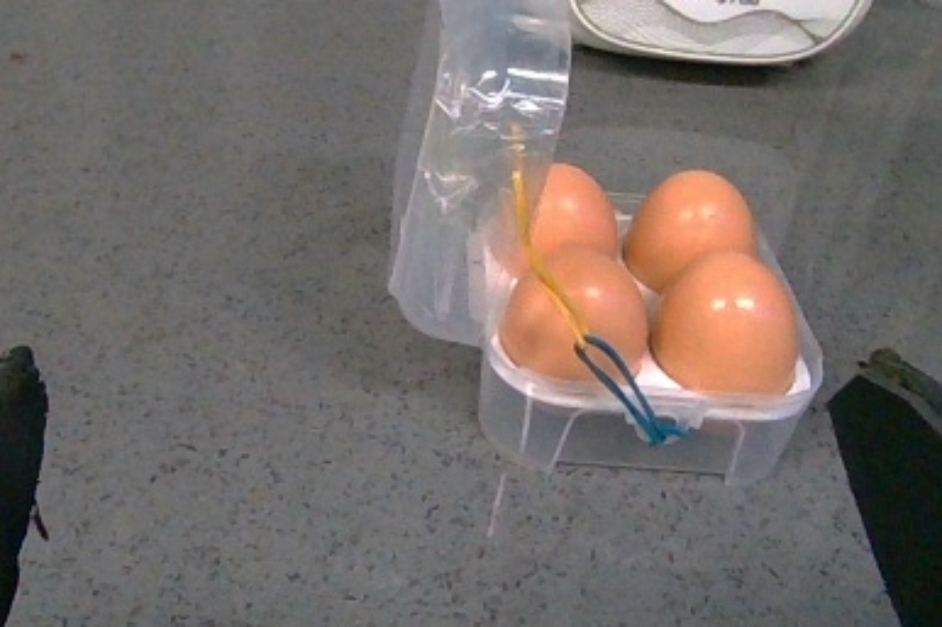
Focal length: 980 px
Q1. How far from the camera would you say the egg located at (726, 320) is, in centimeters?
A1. around 27.4cm

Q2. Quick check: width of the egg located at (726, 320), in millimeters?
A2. around 39mm

